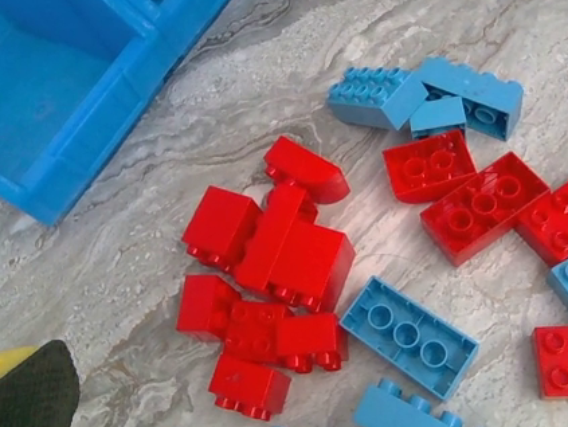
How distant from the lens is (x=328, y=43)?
39.1cm

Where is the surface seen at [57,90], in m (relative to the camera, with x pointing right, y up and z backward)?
(-0.193, 0.105, -0.454)

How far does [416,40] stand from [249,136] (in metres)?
0.139

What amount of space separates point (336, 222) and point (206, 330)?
101mm

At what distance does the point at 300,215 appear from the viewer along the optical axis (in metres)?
0.309

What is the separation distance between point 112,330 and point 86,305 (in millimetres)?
29

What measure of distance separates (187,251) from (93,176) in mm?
108

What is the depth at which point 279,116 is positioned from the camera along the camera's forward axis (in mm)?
375

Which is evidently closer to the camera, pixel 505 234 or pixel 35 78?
pixel 505 234

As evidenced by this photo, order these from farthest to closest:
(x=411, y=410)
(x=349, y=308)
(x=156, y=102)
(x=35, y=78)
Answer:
(x=35, y=78)
(x=156, y=102)
(x=349, y=308)
(x=411, y=410)

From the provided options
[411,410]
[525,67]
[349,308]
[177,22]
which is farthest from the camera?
[177,22]

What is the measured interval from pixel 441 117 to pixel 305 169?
85mm

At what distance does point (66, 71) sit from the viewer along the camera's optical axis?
46.0 cm

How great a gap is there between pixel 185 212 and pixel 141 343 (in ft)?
0.288

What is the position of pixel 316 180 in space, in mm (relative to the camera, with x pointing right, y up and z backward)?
(19, 19, -308)

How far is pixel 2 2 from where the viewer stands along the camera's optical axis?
46.7 cm

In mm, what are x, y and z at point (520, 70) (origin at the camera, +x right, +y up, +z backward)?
(155, 94, -331)

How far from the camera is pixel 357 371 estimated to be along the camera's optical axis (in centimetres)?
28.6

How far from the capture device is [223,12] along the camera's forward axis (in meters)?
0.440

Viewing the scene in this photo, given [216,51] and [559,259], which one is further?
[216,51]

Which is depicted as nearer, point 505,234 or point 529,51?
point 505,234

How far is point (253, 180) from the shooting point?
14.13 inches

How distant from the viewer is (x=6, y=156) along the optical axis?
437 mm
